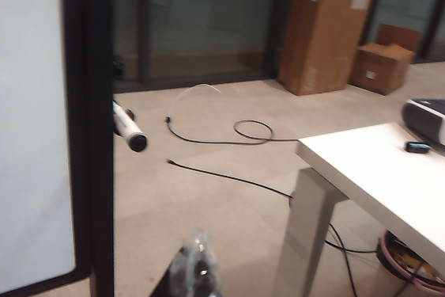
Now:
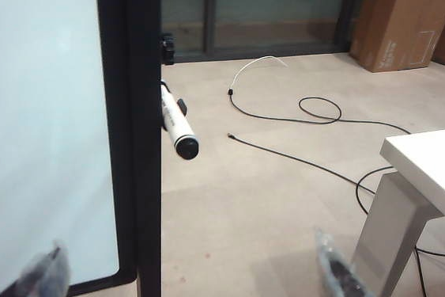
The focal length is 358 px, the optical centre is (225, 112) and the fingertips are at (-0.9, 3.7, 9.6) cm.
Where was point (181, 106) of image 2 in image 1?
[130, 115]
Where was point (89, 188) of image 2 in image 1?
[46, 194]
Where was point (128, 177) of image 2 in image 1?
[84, 177]
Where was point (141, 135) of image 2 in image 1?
[96, 137]
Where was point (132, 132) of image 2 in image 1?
[88, 136]
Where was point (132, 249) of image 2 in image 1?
[87, 245]
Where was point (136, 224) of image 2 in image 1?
[92, 220]
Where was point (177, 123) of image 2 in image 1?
[128, 125]
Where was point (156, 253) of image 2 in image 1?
[110, 257]
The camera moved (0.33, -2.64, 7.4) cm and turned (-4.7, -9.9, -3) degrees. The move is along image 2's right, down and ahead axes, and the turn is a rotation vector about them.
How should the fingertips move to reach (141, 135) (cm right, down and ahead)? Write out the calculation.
Match in image 1: (96, 137)
Lens distortion: small
With the camera's turn undone = (96, 137) rotated by (4.7, 9.9, 3) degrees = (162, 102)
Shift in y = 102 - 135 = -33 px
Pixels from centre = 102 - 112 = -10 px
Depth = (focal length × move down - pixels from centre × move ahead) / shift = (358 × (-2.64) - (-10) × 7.4) / (-33) = (-945.12 - (-74)) / (-33) = -871.12 / (-33) = 26.4 cm
Right of the camera = (x - centre x) × depth / focal length = (141 - 225) × 26.4 / 358 = -6.2 cm
Down from the camera = (y - centre y) × depth / focal length = (135 - 112) × 26.4 / 358 = 1.7 cm
From the fingertips = (right, down, depth) - fingertips = (-6.2, 1.7, 26.4) - (-0.9, 3.7, 9.6) = (-5.3, -2.0, 16.8) cm
Is that point where the fingertips would close? no
